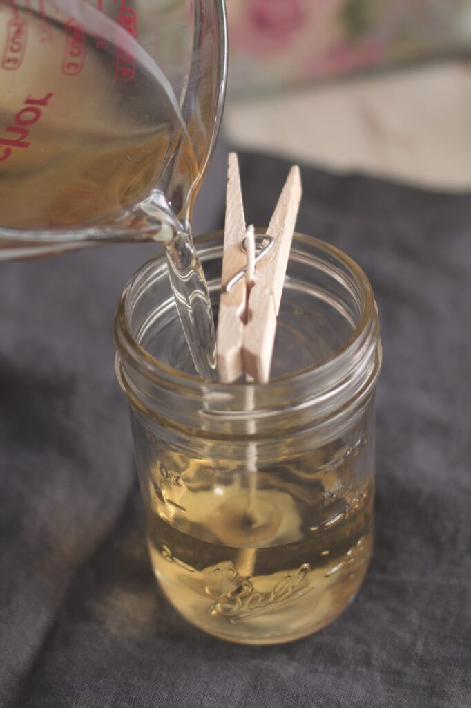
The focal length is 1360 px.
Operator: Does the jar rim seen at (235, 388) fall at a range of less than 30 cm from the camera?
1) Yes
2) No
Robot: 2) No
